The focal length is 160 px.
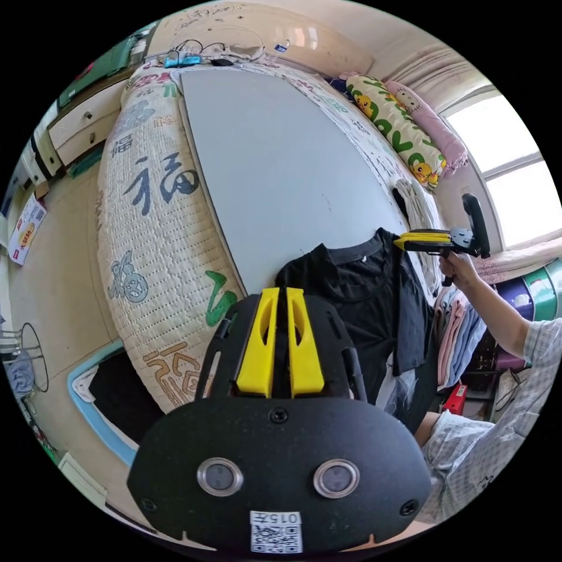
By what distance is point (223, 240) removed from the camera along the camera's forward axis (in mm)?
187

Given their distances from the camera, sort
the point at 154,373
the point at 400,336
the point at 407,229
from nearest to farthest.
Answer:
the point at 154,373 → the point at 400,336 → the point at 407,229

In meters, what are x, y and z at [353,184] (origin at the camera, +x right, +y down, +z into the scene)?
(0.157, -0.228, 0.303)

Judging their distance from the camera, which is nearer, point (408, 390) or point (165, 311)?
point (165, 311)

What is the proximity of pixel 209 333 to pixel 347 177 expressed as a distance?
39.3 cm

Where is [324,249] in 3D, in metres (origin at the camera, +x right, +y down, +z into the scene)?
(0.050, -0.046, 0.192)

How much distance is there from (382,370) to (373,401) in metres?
0.059

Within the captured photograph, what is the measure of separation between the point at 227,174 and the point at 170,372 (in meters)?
0.264

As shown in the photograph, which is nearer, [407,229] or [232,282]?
[232,282]

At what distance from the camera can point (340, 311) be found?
0.733ft

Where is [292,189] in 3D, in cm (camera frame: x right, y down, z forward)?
(1.5, -15.1, 22.9)

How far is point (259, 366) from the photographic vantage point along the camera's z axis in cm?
6.8

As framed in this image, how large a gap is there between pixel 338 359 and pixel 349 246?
22.8cm

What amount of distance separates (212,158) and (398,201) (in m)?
0.531

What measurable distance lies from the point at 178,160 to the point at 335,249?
28.5 cm

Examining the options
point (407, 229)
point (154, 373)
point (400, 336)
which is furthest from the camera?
point (407, 229)

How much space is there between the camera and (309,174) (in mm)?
252

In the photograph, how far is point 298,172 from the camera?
0.242 m

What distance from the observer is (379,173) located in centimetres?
39.7

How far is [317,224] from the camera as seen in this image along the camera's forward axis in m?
0.235

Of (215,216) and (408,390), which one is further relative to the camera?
(408,390)

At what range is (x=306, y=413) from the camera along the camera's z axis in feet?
0.150

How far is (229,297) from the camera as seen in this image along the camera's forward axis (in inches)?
7.25
